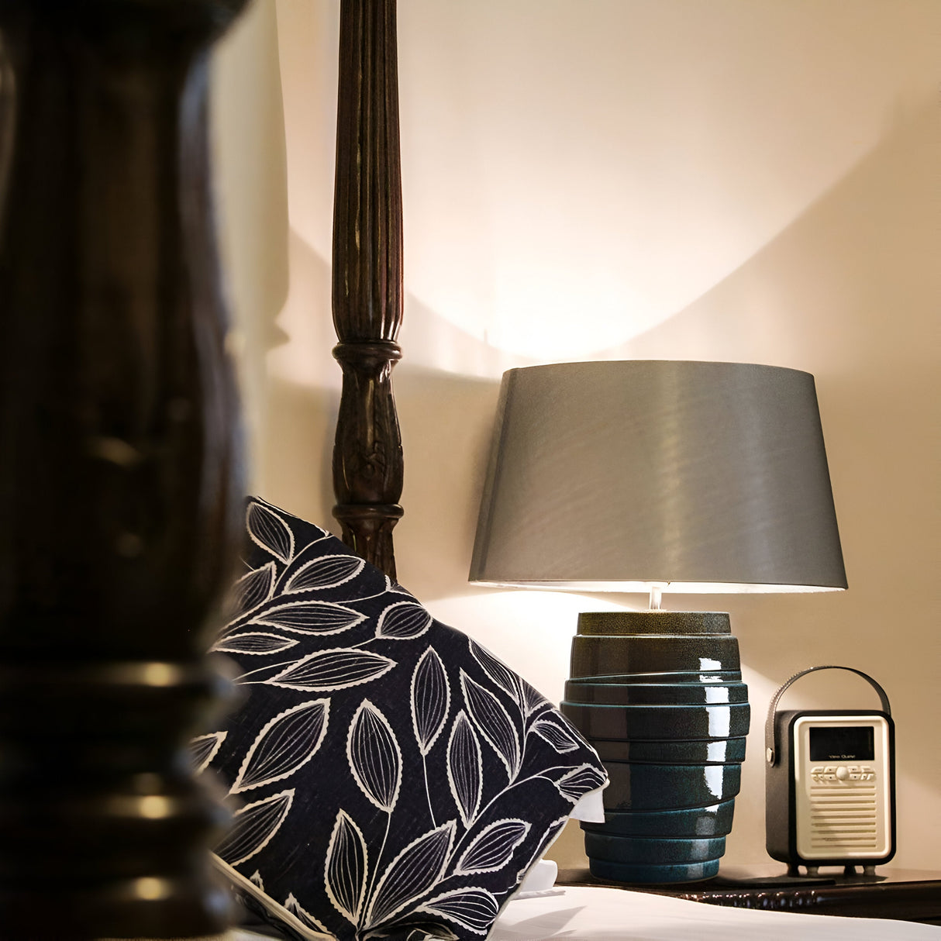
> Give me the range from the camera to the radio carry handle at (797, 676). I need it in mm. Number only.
2042
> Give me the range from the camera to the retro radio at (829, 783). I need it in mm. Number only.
1993
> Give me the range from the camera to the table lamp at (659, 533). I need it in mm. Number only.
1853
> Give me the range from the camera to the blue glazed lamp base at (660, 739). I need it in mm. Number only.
1878
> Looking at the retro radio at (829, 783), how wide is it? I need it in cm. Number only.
14
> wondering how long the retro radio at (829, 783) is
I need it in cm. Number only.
22
